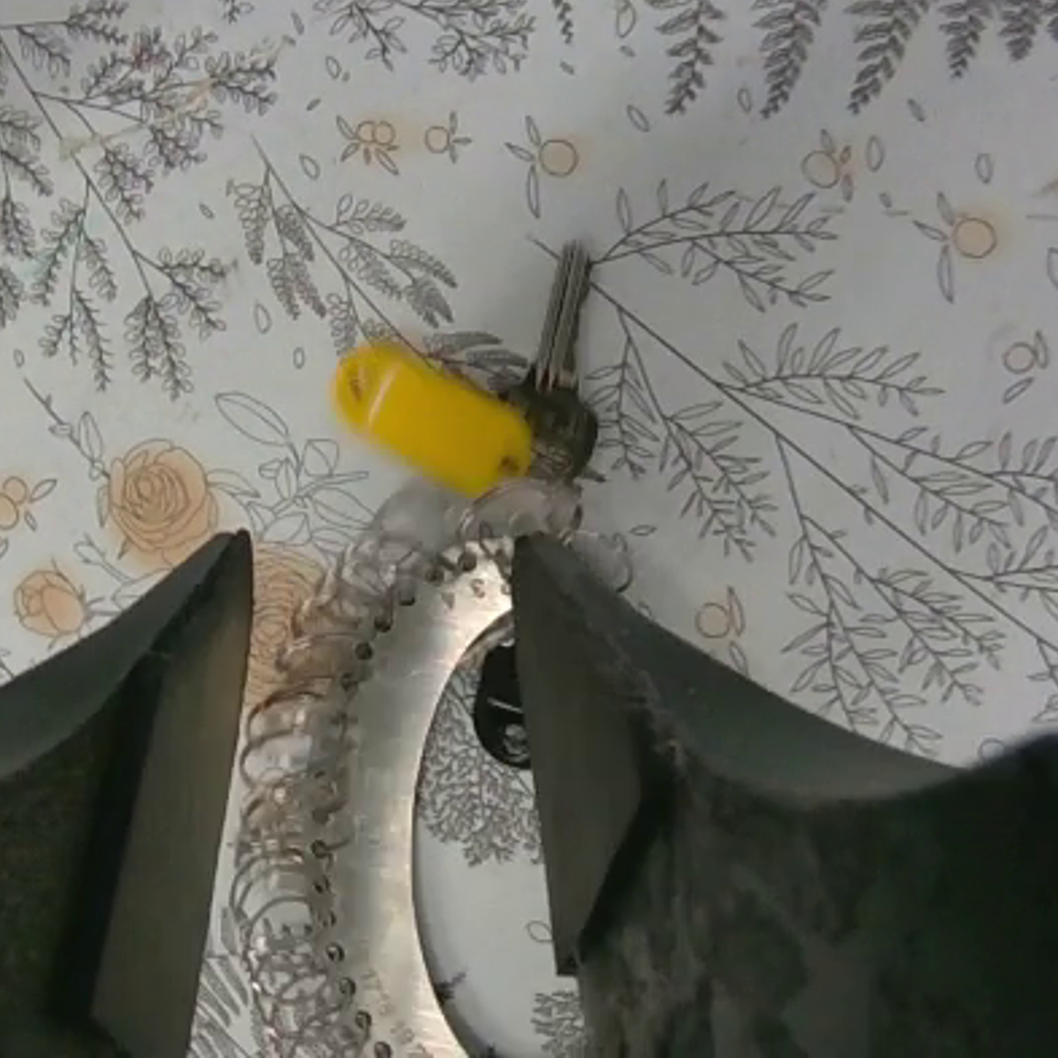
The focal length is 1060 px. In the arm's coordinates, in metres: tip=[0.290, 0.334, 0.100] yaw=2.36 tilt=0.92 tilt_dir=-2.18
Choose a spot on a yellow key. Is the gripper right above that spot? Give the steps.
Yellow key: pixel (448, 426)
Where the gripper would land: (478, 517)
Error right in the picture ≈ -0.005 m
Error up in the picture ≈ 0.021 m
Picture right, in the arm's axes = (cos(yaw), sin(yaw)) = (cos(2.36), sin(2.36)) = (-0.710, 0.704)
Picture up, in the arm's axes = (-sin(yaw), cos(yaw)) = (-0.704, -0.710)
Move = error right × picture right + error up × picture up = -0.005 × (-0.710, 0.704) + 0.021 × (-0.704, -0.710) = (-0.011, -0.018) m
Goal = tip + move = (0.290, 0.334) + (-0.011, -0.018) = (0.279, 0.316) m
Distance to move = √((-0.011)² + (-0.018)²) = 0.021 m
Lined up (within 0.02 m)? 0.021 ≥ 0.02, so no
